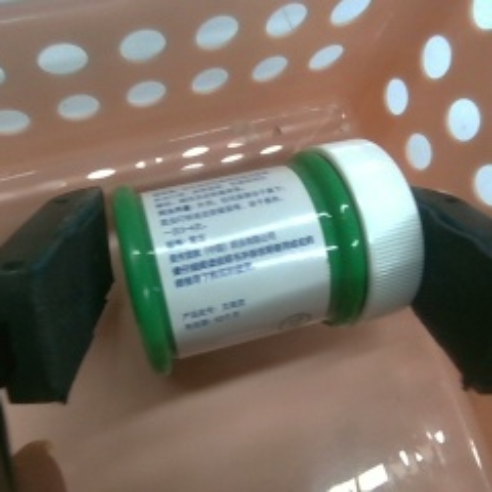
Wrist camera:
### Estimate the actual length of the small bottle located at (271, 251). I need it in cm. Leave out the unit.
5.4

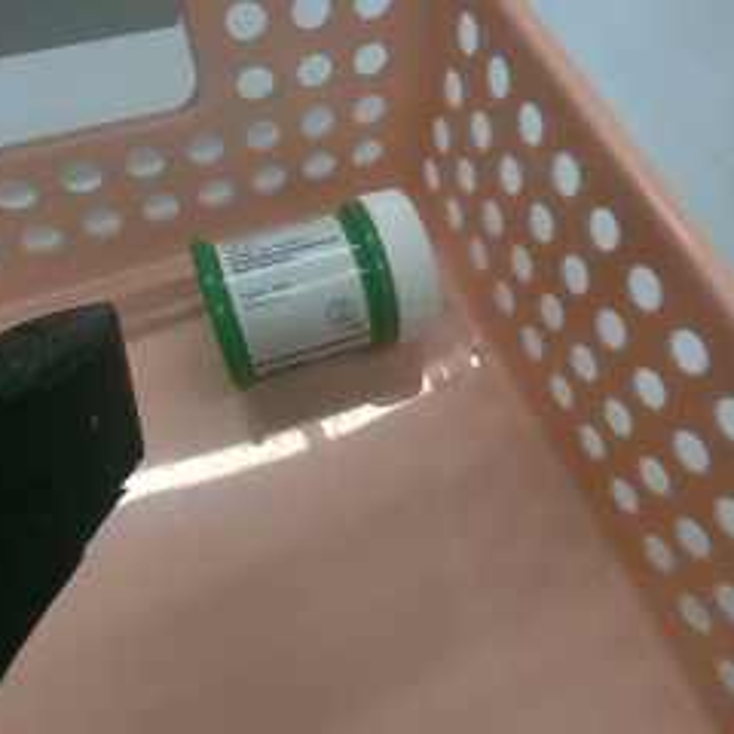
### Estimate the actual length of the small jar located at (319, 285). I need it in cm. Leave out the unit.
5.5

